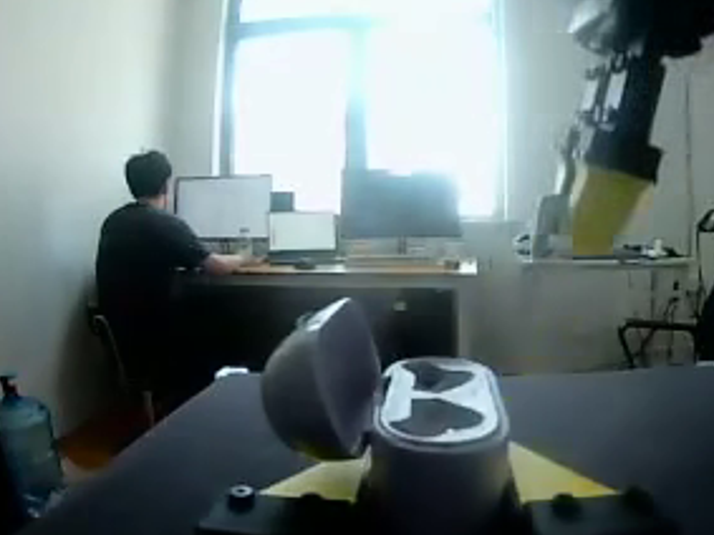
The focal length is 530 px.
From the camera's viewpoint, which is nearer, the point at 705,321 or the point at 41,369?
the point at 705,321

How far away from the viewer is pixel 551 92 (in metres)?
2.563

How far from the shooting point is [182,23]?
2.962 meters

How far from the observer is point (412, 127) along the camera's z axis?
2.774 metres

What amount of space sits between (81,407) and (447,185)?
6.799 feet

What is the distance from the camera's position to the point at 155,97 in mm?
2800

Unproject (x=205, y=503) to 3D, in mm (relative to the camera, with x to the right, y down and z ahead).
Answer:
(-120, 178, 366)

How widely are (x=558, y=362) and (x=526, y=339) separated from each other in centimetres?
20.5

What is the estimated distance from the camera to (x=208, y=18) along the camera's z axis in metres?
2.910

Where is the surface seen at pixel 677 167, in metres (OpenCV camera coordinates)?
(1.737, -0.543, 2.488)

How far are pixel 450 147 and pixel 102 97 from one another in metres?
1.832

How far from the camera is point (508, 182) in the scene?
8.768 feet

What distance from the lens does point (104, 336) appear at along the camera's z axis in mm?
1898

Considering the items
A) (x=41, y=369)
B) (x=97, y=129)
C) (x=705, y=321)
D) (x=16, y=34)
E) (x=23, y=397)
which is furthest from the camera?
(x=97, y=129)

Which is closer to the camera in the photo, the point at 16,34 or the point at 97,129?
the point at 16,34

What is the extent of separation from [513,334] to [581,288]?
0.401 m

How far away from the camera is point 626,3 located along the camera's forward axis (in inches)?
6.10

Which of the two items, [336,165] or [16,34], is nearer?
[16,34]

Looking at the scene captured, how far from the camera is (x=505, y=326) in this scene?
2.508 metres

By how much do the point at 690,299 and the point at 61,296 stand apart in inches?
114.66

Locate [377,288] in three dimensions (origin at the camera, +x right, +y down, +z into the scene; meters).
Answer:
(0.082, 0.088, 2.191)

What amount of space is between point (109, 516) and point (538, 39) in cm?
285.5

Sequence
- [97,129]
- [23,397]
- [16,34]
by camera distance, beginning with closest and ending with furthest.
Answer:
[23,397] → [16,34] → [97,129]
